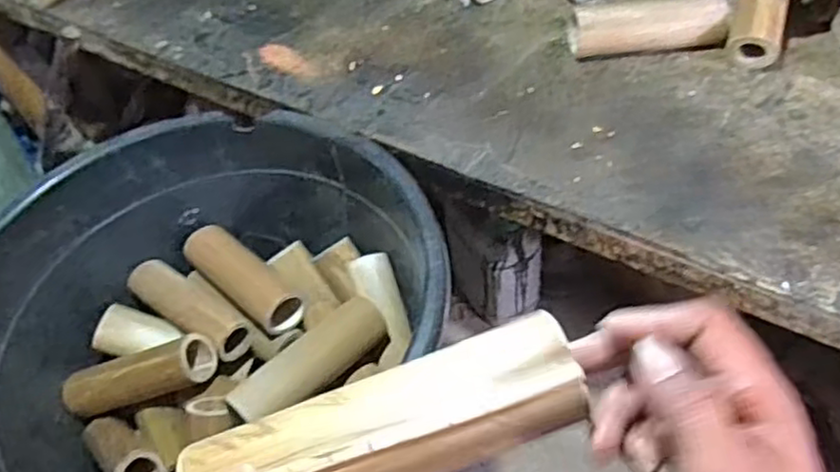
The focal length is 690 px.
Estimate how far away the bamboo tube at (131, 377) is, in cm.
77.8
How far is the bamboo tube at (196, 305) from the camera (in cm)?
82.9
